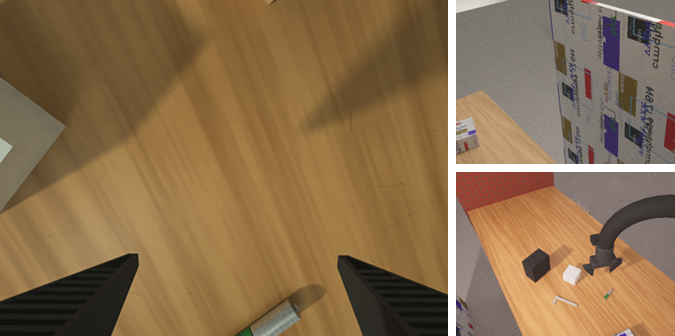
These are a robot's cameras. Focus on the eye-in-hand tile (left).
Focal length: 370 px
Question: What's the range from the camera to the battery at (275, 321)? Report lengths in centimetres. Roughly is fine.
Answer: 17 cm.

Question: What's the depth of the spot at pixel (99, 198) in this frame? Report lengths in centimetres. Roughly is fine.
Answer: 16 cm.

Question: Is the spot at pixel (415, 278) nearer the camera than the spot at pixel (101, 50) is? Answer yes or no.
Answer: No.

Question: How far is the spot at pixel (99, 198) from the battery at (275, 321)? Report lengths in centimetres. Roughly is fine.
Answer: 9 cm.

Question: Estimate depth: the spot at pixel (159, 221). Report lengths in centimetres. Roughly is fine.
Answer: 16 cm.

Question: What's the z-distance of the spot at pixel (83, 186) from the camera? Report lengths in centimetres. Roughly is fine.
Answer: 16 cm.

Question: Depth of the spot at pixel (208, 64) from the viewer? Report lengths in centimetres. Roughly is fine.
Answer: 15 cm.

